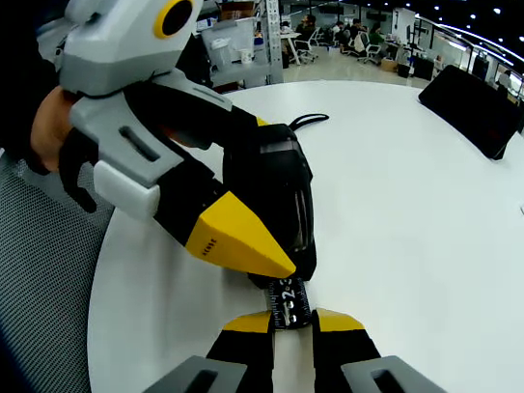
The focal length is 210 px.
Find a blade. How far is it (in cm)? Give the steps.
Position in the image: (288, 306)
Edge pixels: (270, 307), (308, 301)
Size in the image = sqrt((308 - 270)**2 + (307 - 301)**2) = 38 px
Real size ~ 2.2 cm
Depth = focal length * real size / size in the image = 210 * 2.2 / 38 = 12.2 cm
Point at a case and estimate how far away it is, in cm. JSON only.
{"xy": [277, 204], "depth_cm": 9.5}
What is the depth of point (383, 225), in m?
0.16
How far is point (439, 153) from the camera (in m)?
0.22
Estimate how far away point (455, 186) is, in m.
0.18
